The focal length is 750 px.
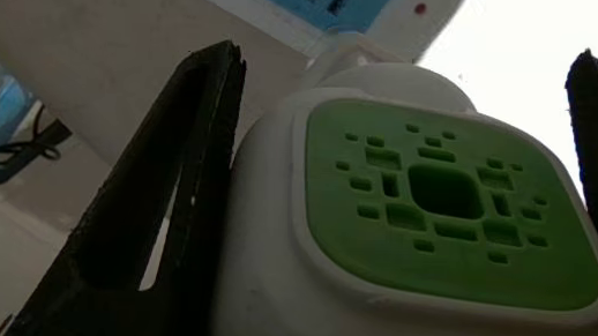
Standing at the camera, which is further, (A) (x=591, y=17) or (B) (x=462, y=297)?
(A) (x=591, y=17)

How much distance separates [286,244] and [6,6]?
14.0 centimetres

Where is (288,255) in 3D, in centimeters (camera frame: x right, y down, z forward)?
(-0.1, 0.9, 7.8)

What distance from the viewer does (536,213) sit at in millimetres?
88

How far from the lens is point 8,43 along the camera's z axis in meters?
0.194

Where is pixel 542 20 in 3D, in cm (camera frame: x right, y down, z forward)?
(7.3, -4.4, 21.6)

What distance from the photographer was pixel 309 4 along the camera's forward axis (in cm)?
19.3

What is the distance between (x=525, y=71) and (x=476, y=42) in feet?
0.070

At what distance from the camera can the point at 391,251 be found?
0.079 metres

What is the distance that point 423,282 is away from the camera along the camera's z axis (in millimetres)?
76

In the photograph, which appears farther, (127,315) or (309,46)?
(309,46)

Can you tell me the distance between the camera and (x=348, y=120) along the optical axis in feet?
0.313

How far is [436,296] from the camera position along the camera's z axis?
75mm

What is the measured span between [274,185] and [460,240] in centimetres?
2.2

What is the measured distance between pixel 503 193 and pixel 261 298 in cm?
3.3

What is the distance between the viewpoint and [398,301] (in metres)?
0.074

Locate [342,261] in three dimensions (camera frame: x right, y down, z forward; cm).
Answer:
(0.4, 0.9, 7.6)

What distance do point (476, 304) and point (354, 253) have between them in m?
0.013

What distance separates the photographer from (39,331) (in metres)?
0.075

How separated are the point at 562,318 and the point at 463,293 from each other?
0.011m
